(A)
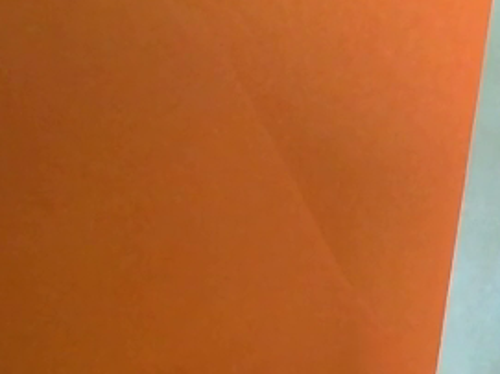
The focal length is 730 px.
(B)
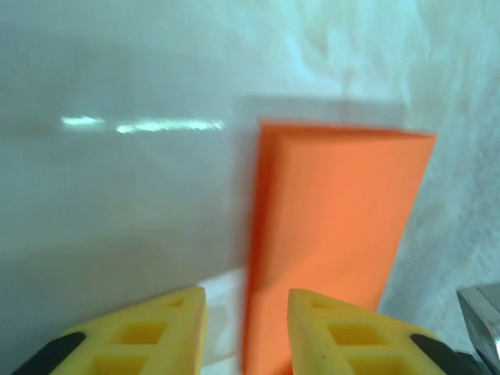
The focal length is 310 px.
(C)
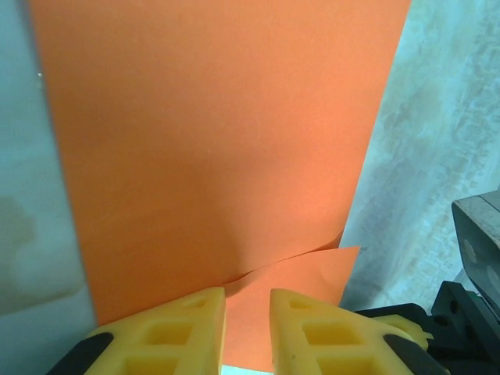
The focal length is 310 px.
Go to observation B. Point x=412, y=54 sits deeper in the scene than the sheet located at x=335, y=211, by 3.2 cm.
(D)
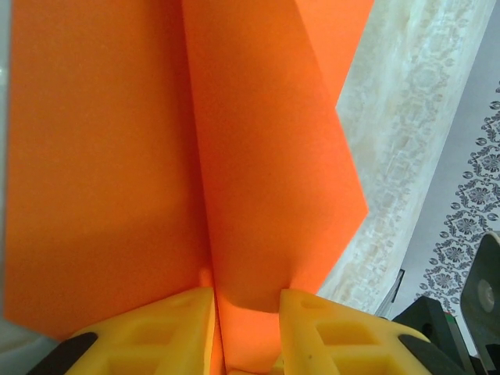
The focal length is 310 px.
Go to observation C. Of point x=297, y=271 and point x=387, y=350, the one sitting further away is point x=297, y=271.
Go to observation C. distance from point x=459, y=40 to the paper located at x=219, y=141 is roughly 16.5 cm
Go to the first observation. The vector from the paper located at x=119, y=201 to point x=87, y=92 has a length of 1.0 cm.
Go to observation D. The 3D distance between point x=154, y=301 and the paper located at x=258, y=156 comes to 4.6 cm.
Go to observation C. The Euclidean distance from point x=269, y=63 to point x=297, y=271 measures 7.9 cm.
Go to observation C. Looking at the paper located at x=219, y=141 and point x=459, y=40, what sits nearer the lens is the paper located at x=219, y=141.
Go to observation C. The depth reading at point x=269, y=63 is 7.6 cm.
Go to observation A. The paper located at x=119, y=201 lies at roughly 6.9 cm from the camera.
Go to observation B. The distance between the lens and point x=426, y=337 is 6.2 cm.
